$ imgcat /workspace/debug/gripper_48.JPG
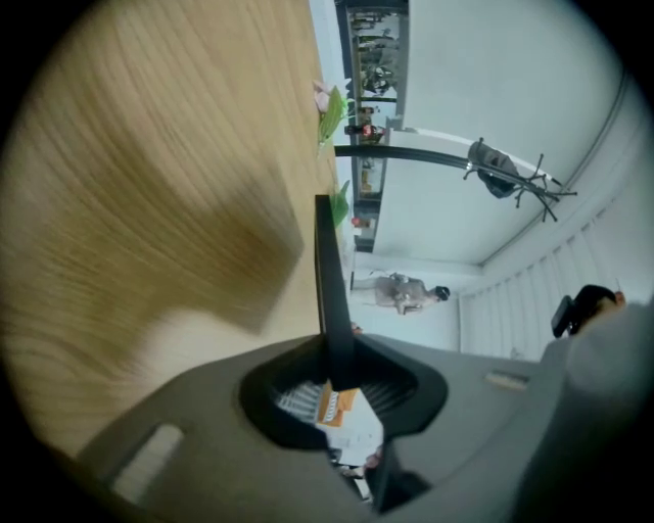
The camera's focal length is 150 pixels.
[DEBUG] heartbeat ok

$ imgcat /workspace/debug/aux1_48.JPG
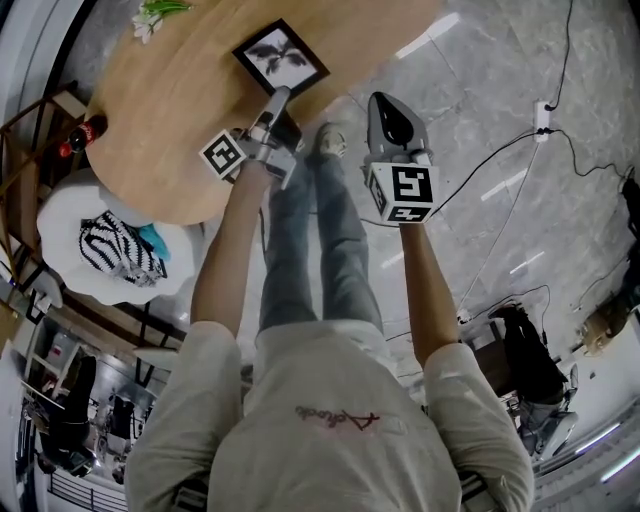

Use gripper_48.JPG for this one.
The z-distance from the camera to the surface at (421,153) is 50 cm.
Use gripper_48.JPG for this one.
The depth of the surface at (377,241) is 195 cm.
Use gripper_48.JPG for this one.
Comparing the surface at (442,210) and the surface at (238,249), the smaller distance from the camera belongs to the surface at (238,249).
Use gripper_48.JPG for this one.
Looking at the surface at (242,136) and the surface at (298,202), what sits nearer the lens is the surface at (242,136).
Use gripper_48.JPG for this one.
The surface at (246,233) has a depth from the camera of 10 cm.
